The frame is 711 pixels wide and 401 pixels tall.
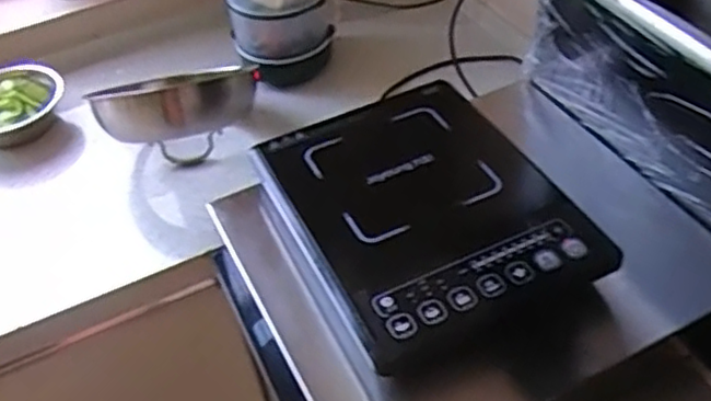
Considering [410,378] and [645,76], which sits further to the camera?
[645,76]

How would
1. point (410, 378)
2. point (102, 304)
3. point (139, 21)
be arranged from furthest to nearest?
point (139, 21)
point (102, 304)
point (410, 378)

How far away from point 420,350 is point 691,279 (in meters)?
0.346

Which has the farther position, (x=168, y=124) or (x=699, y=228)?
(x=168, y=124)

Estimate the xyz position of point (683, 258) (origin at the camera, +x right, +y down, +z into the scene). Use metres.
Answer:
(0.367, 0.064, 0.823)

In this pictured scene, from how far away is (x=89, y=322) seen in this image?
93.5 centimetres

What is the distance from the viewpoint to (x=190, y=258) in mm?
938

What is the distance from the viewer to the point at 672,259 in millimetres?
833

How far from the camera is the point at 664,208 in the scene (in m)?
0.843

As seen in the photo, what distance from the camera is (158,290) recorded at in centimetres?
95.6

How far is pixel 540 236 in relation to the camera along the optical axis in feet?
2.429

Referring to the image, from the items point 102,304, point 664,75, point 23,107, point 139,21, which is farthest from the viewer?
point 139,21

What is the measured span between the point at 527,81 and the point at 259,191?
0.407 m

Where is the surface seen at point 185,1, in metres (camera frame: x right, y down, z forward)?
(-0.339, -0.396, 1.466)

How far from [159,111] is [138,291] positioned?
0.239m

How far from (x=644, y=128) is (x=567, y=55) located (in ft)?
0.505

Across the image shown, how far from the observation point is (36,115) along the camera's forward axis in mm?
1104

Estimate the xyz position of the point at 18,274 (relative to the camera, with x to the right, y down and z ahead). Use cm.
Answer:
(-62.1, 13.6, 135.4)

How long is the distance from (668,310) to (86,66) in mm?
1061

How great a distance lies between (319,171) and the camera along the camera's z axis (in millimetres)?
843

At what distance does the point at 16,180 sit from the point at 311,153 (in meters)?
0.592

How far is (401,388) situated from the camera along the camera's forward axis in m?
0.681

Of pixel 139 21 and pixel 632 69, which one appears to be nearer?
pixel 632 69
